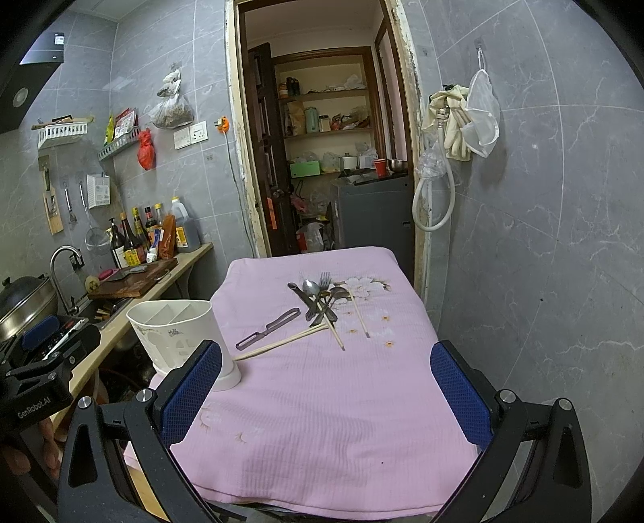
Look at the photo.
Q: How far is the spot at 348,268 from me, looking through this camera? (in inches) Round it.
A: 26
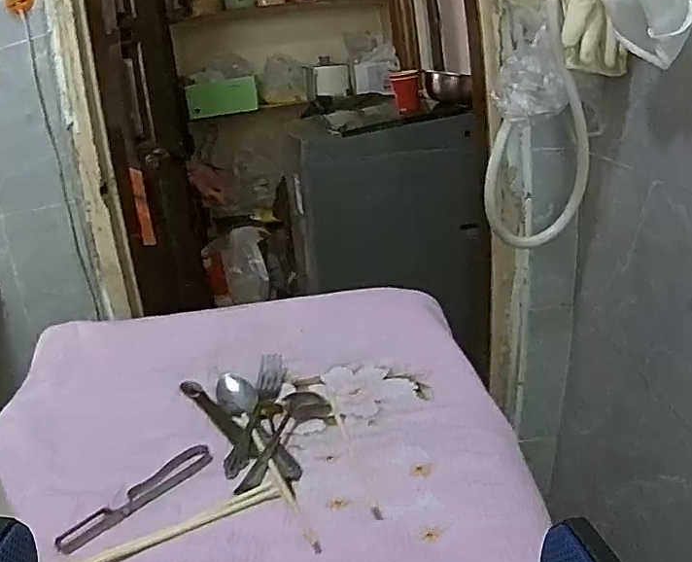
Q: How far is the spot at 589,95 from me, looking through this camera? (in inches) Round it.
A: 32
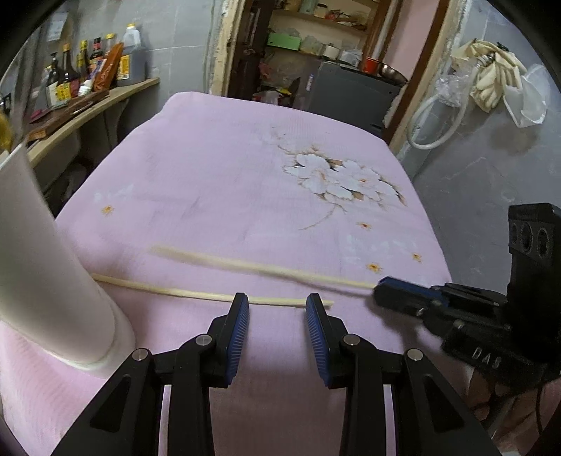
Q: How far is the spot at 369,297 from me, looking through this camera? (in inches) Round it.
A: 7
